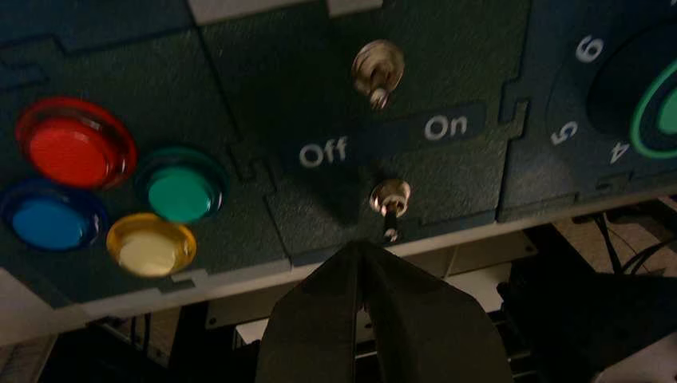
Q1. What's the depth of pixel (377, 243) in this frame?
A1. 165 mm

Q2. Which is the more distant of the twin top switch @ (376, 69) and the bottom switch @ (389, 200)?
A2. the bottom switch

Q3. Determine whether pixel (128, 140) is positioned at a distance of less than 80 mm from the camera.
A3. no

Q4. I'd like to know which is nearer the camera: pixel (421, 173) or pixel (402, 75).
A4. pixel (402, 75)

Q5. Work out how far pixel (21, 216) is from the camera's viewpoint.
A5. 117 mm

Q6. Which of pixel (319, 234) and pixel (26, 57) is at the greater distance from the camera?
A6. pixel (319, 234)

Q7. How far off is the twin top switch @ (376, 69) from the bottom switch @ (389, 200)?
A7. 53 mm

